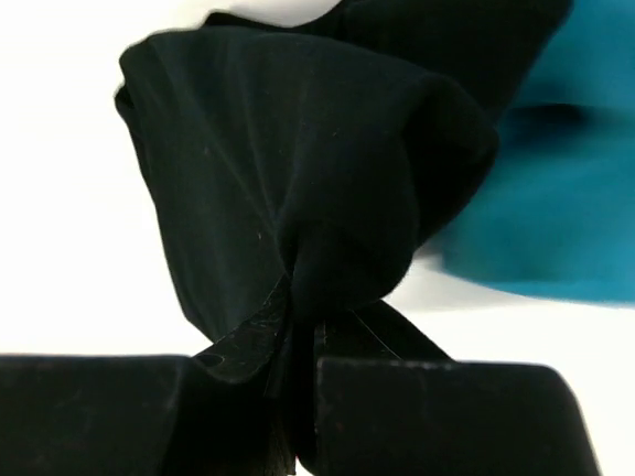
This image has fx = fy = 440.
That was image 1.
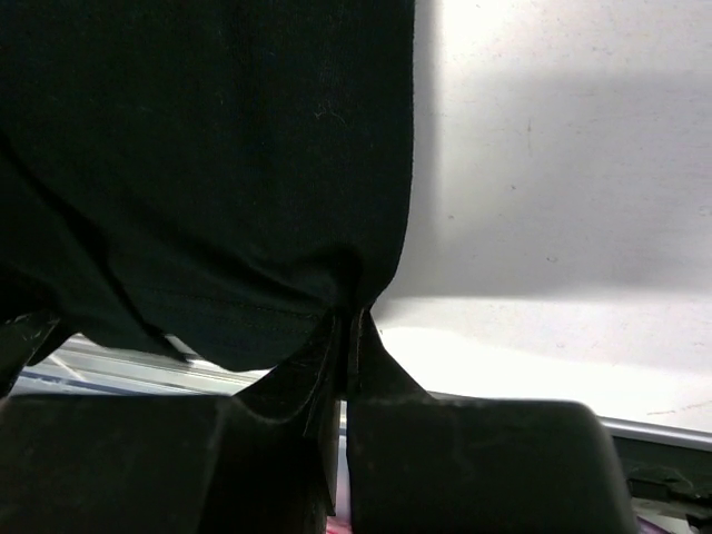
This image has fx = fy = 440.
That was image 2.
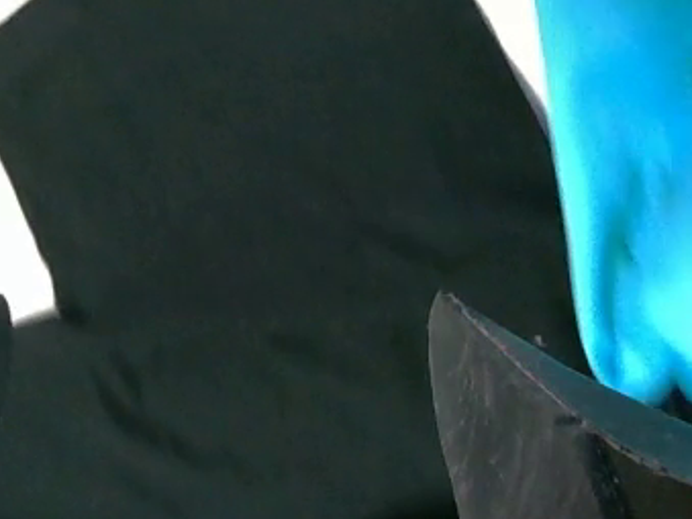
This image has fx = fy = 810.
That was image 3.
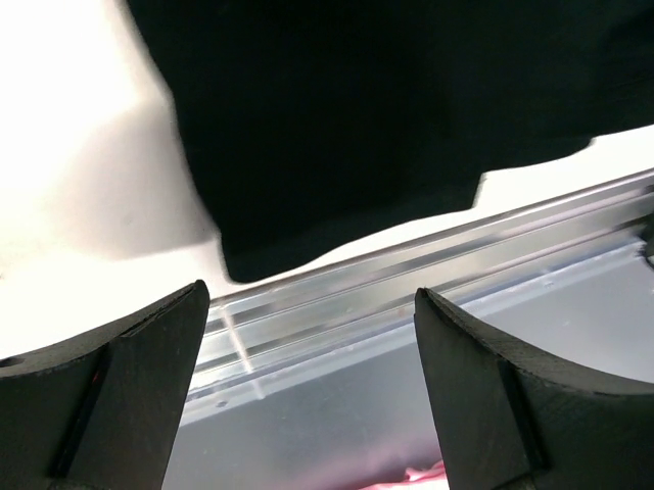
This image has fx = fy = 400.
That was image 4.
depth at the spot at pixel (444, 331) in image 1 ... 325 millimeters
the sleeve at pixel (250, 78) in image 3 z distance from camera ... 293 millimeters
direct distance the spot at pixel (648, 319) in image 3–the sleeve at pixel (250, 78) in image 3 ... 156 millimeters
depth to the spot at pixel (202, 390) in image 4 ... 230 millimeters
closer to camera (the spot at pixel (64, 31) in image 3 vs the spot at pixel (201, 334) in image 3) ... the spot at pixel (64, 31) in image 3
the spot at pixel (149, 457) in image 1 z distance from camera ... 30 millimeters
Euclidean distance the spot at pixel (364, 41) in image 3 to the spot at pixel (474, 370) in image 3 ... 180 millimeters
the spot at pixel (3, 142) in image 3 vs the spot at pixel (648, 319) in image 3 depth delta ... 78 millimeters
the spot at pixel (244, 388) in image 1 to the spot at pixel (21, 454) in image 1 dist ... 18 millimeters
